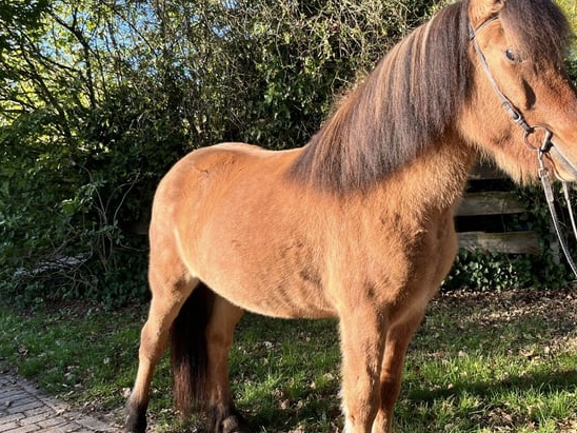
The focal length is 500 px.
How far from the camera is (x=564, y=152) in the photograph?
197cm

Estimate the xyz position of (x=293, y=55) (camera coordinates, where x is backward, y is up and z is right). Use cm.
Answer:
(-721, 227, 8)

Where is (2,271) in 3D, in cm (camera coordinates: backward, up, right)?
(-868, -92, -469)

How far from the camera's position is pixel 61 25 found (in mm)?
8459

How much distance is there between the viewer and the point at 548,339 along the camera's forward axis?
4.94m

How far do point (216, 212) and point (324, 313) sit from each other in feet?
3.34

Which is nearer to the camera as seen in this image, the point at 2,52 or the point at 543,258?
the point at 543,258

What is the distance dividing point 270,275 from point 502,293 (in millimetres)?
5064

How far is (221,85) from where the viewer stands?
7230 millimetres

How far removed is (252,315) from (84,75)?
4929 mm

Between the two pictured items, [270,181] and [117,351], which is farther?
[117,351]

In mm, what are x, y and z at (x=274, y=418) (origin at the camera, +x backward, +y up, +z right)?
(-3911, -1599, -109)

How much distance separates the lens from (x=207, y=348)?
3.97 meters

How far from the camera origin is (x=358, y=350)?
250cm

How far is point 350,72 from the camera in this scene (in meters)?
6.96

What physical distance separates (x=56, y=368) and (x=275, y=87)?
14.6 feet

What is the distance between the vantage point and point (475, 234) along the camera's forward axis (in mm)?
6982

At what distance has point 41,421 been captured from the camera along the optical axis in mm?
4252

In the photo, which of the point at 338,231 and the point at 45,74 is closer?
the point at 338,231

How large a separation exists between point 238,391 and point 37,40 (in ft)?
21.9

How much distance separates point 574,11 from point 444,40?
25.3 m

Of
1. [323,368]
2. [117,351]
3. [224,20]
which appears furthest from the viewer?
[224,20]

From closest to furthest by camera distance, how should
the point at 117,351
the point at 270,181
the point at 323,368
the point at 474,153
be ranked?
the point at 474,153, the point at 270,181, the point at 323,368, the point at 117,351
